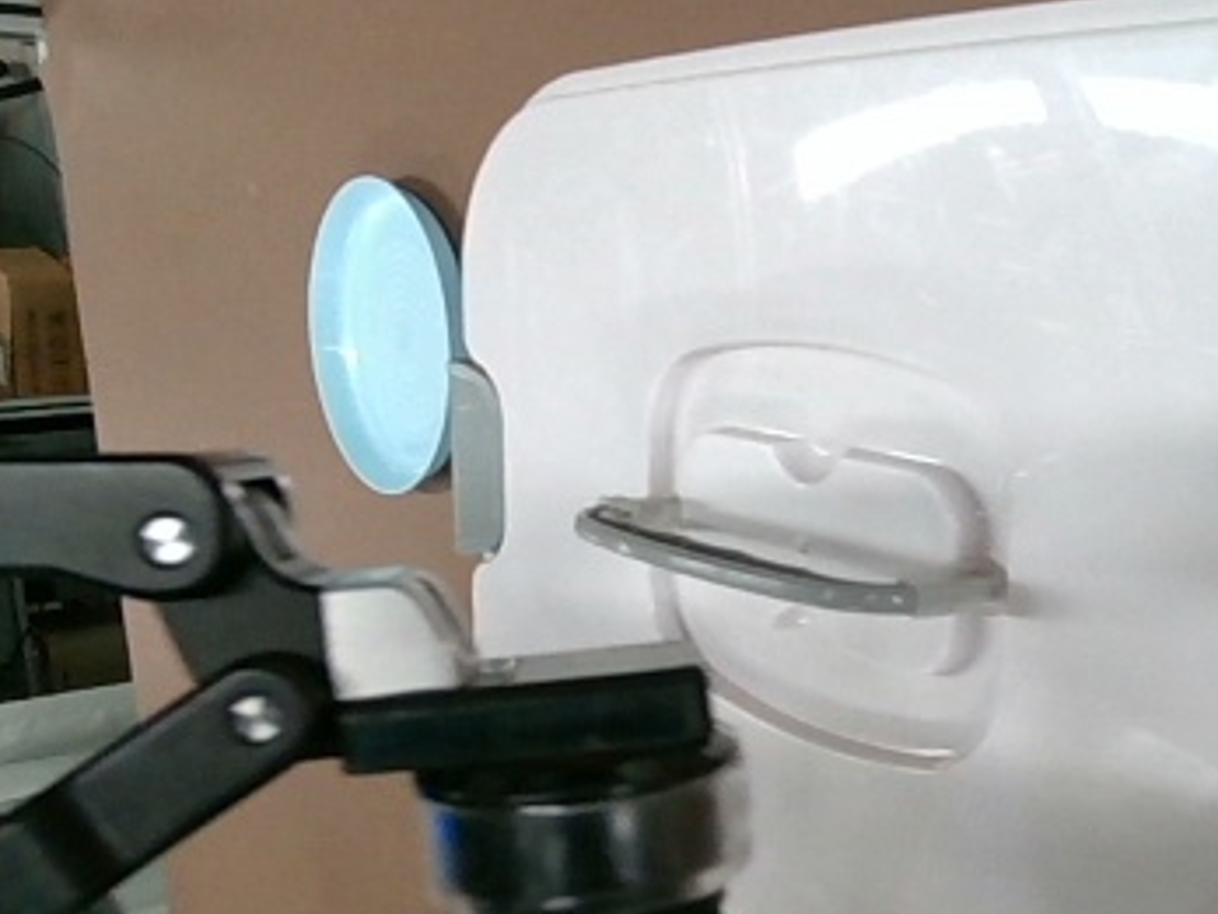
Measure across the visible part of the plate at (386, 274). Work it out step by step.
True size ≈ 18.4 cm
Edges: (385, 180), (385, 492)
Size in the image = 492 − 180 = 312 px
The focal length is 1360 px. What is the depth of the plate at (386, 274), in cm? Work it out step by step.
Distance = focal length × true size / size in the image = 1360 × 18.4 / 312 = 80.2 cm
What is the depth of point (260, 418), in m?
1.019
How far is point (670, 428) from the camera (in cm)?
37.5
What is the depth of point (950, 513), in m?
0.297
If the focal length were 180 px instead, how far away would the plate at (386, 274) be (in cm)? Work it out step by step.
Distance = focal length × true size / size in the image = 180 × 18.4 / 312 = 10.6 cm
